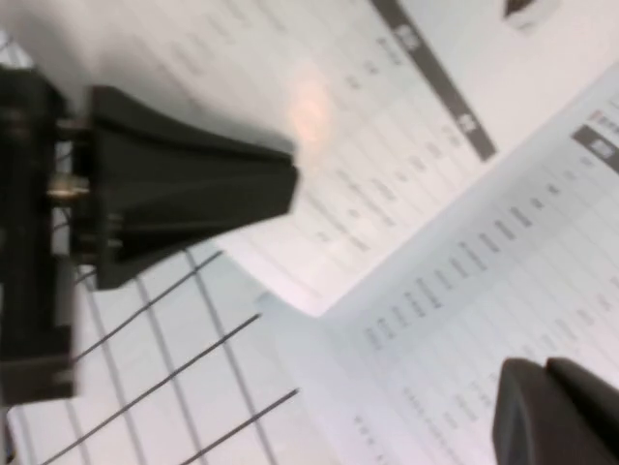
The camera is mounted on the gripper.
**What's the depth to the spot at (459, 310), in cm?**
about 25.8 centimeters

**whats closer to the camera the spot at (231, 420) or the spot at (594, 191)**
the spot at (594, 191)

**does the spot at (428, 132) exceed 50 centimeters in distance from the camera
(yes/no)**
no

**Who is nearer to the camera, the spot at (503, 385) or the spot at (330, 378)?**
the spot at (503, 385)

